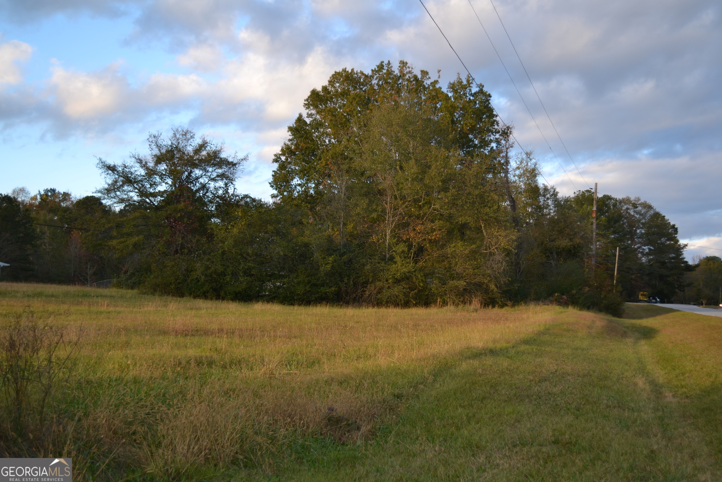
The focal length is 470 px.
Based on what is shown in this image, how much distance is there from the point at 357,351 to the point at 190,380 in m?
3.99

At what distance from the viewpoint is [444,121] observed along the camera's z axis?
3194 cm

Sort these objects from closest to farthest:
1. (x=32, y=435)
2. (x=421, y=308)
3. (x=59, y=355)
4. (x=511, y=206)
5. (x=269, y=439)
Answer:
(x=32, y=435), (x=269, y=439), (x=59, y=355), (x=421, y=308), (x=511, y=206)

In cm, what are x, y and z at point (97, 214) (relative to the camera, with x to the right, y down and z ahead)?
(-2077, -212, 3684)

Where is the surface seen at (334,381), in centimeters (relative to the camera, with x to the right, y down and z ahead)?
(-41, 214, 713)

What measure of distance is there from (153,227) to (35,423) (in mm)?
31387

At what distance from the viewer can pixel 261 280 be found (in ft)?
95.0

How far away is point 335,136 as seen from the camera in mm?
34469

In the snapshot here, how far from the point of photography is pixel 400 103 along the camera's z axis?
2959 cm

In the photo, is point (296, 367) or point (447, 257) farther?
point (447, 257)

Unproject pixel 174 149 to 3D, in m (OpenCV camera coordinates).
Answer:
(-13.90, -6.80, 34.84)

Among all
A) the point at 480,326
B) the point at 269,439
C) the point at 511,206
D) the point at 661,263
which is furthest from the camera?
the point at 661,263

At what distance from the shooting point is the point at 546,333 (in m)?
14.7

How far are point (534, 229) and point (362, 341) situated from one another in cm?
3303

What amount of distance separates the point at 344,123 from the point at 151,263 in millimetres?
16970

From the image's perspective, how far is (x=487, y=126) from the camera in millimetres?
34406

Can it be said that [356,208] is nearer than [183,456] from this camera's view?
No

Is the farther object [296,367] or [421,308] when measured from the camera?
[421,308]

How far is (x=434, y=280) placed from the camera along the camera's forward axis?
1120 inches

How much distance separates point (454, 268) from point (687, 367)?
1774cm

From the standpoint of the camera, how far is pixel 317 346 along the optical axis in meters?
10.7

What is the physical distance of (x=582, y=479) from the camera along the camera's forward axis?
439cm

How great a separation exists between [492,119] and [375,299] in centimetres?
1663
